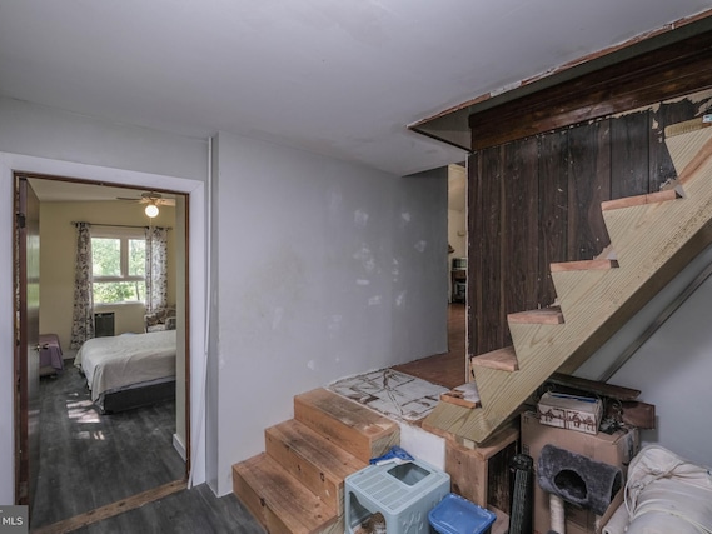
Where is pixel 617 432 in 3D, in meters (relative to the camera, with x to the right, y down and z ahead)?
(1.26, 0.80, 1.79)

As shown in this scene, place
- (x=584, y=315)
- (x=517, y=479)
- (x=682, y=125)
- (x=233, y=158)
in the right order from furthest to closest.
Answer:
(x=233, y=158), (x=517, y=479), (x=584, y=315), (x=682, y=125)

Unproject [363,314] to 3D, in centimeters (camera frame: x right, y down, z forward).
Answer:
(6, 42, 317)

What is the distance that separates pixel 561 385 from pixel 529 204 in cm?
107

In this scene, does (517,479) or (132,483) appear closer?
(517,479)

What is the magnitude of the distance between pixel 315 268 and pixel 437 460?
1.54 metres

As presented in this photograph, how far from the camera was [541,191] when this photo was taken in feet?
6.98

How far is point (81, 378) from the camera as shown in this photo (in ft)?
15.2

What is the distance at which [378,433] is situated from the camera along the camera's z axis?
215cm

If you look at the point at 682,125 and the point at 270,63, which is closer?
the point at 682,125

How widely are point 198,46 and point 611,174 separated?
2028mm

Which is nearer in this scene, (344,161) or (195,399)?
(195,399)

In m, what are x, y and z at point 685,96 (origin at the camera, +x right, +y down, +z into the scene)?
(1.50, -0.78, 1.71)

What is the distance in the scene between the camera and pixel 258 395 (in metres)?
2.51

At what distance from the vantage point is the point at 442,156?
2.89m

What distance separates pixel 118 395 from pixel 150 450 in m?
1.01

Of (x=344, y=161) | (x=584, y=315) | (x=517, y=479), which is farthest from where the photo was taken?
(x=344, y=161)

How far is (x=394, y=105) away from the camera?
6.48ft

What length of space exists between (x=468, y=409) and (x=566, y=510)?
642 millimetres

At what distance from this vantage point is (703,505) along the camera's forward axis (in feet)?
4.35

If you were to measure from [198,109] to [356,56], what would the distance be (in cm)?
98

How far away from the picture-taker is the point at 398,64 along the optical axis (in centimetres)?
157

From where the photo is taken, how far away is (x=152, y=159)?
86.7 inches
